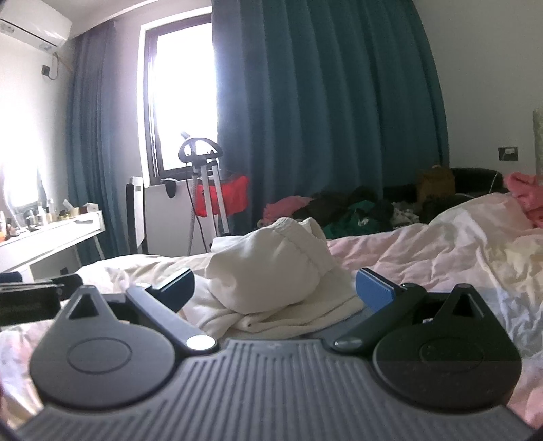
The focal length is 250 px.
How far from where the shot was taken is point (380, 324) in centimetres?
6.4

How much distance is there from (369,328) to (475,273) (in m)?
0.532

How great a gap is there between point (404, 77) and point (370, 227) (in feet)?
4.383

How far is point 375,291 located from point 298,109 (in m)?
1.743

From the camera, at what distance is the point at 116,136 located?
1805 millimetres

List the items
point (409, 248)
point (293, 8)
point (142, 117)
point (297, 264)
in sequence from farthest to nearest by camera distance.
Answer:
1. point (142, 117)
2. point (293, 8)
3. point (409, 248)
4. point (297, 264)

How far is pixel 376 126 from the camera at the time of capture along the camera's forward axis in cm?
168.5

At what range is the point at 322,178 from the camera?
1753mm

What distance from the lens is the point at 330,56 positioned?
62.92 inches

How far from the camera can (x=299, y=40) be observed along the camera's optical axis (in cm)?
157.9

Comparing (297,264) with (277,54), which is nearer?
(297,264)

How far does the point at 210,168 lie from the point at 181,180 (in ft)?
2.228

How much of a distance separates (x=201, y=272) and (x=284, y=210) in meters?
1.015

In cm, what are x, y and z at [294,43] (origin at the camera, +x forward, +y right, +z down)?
(158.8, 13.2, -127.1)

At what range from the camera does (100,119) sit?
1707mm

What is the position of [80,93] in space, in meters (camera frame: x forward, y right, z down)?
(1.652, -1.855, -1.134)

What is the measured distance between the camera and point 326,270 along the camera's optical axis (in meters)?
0.437

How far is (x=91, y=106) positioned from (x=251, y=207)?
1789mm

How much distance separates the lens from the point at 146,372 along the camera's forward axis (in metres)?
0.041

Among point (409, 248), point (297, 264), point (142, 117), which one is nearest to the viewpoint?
point (297, 264)

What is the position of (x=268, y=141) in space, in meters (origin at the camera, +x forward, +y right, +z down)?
(1.708, -0.056, -0.498)

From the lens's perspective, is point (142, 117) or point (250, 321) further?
point (142, 117)
